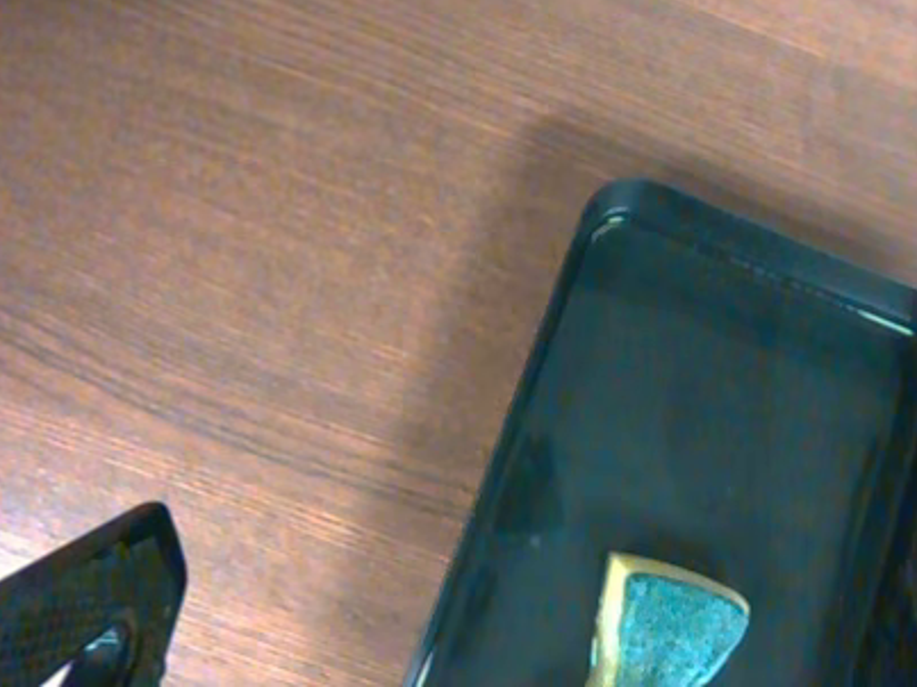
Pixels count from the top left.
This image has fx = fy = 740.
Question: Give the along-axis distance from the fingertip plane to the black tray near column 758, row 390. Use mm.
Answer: 206 mm.

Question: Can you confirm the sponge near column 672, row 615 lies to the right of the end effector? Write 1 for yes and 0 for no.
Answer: 1

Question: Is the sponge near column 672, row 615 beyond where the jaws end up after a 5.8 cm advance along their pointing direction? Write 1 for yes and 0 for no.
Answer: 1

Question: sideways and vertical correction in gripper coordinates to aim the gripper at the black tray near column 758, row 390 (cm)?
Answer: 9.4 cm to the right, 11.9 cm down.

